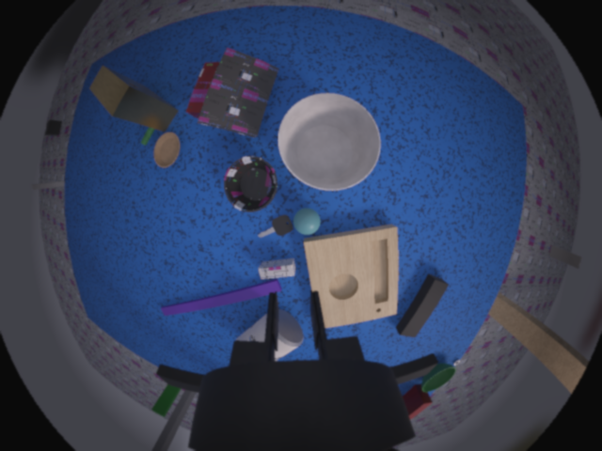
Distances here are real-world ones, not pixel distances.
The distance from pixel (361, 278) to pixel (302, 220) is 128 millimetres.
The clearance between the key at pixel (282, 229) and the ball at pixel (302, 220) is 9 millimetres.
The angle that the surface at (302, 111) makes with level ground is 83°.
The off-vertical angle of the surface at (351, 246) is 90°.
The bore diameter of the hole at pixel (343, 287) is 46 millimetres.
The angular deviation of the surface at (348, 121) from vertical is 15°.
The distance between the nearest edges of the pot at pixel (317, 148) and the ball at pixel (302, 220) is 35 millimetres.
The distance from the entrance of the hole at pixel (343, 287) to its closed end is 12 millimetres.
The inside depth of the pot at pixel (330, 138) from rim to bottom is 74 millimetres.
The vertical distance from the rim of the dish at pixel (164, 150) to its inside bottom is 9 millimetres.
